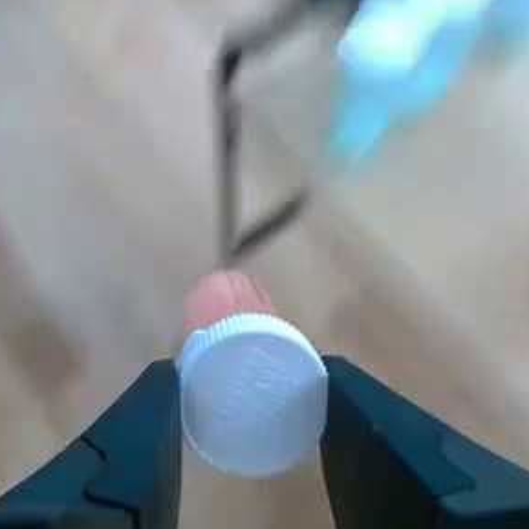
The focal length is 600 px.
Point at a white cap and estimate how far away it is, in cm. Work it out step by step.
Pixel: (253, 379)
Endpoints: (252, 313), (252, 476)
Apparent size = 476 - 313 = 163 px
Actual size ≈ 2.7 cm
Depth = focal length * actual size / apparent size = 600 * 2.7 / 163 = 9.9 cm
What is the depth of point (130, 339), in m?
0.369
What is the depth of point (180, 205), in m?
0.401
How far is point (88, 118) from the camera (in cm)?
43.3
